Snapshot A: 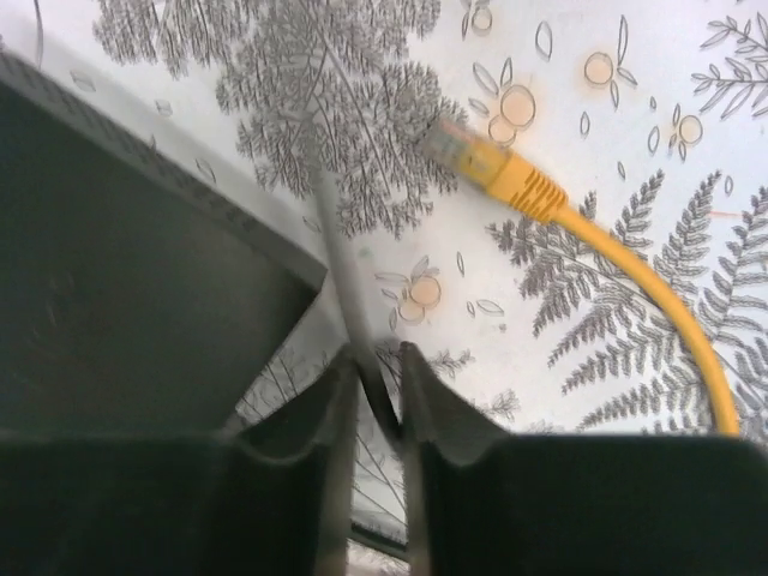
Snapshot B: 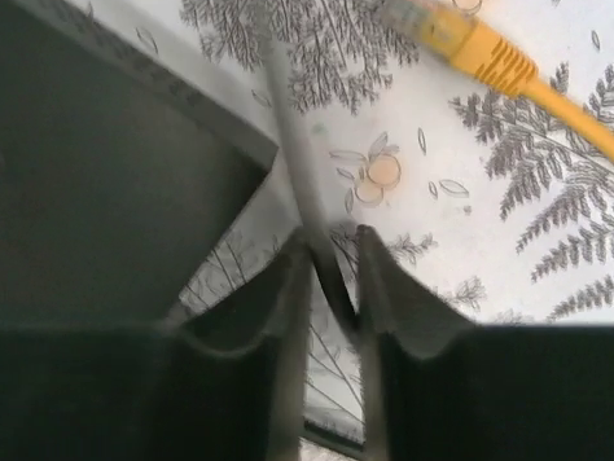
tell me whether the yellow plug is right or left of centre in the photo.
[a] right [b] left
a
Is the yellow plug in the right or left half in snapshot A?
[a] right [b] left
a
